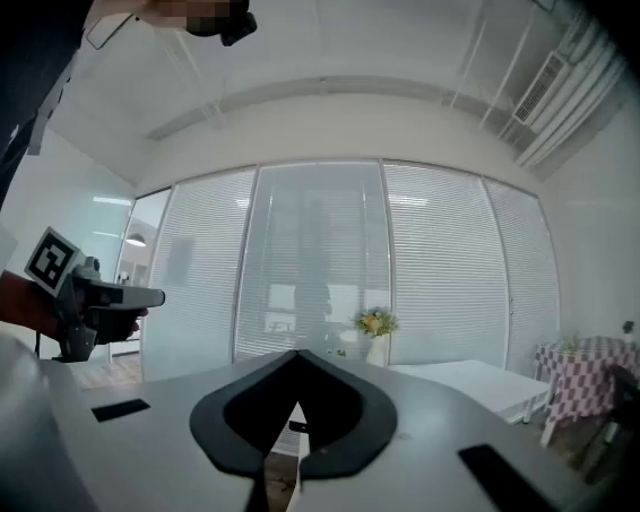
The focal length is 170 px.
<question>In three-dimensional space, how far apart are the spot at pixel (259,123) and the spot at pixel (353,326)?</question>
<answer>218 cm</answer>
<question>In three-dimensional space, how far apart are the spot at pixel (412,171) and the spot at pixel (178,202)?</question>
<answer>228 cm</answer>
<question>In three-dimensional space, how far apart are the spot at pixel (152,328) and the spot at pixel (319,277)?</question>
<answer>166 cm</answer>
<question>Check whether the spot at pixel (259,123) lies at a greater depth than the spot at pixel (435,278).</question>
<answer>Yes</answer>
